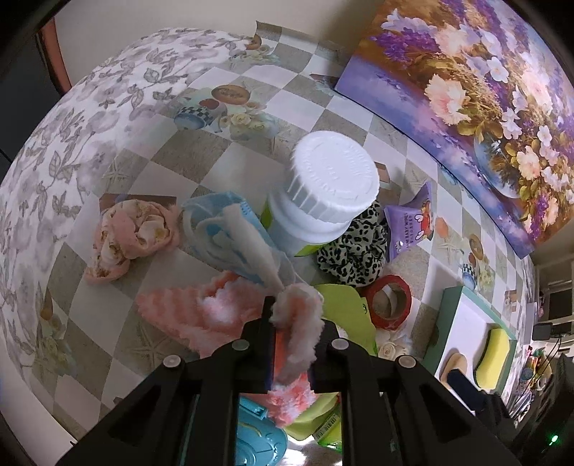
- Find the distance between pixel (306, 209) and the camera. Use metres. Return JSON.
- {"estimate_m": 0.107}
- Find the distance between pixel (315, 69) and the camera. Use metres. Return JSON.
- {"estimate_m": 0.274}
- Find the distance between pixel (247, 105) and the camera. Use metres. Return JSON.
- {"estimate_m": 0.227}
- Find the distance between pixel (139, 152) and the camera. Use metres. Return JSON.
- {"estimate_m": 0.184}
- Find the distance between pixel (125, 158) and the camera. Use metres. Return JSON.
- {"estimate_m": 0.179}
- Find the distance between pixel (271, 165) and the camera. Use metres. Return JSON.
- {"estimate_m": 0.211}
